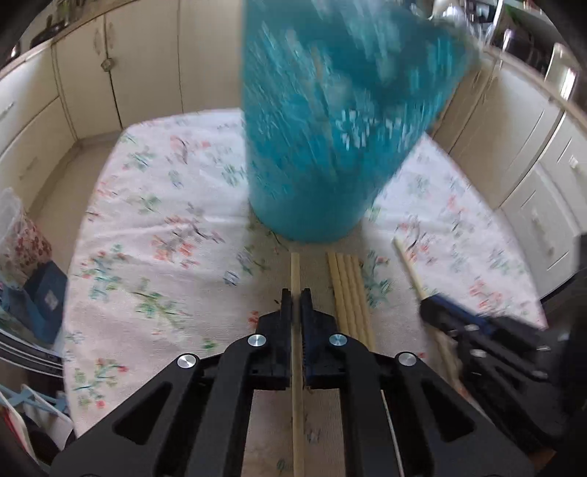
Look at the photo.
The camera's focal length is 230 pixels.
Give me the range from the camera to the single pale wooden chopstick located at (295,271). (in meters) The camera is 0.151 meters from the single pale wooden chopstick located at (295,271).
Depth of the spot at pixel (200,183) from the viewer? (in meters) It's 0.188 meters away.
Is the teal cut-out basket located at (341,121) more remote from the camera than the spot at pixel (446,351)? No.
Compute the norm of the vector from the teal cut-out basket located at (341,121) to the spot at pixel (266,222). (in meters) 0.103 meters
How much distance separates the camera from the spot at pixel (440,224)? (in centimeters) It's roughly 21.2 centimeters from the lens.
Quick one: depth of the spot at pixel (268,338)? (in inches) I'd say 3.1 inches.
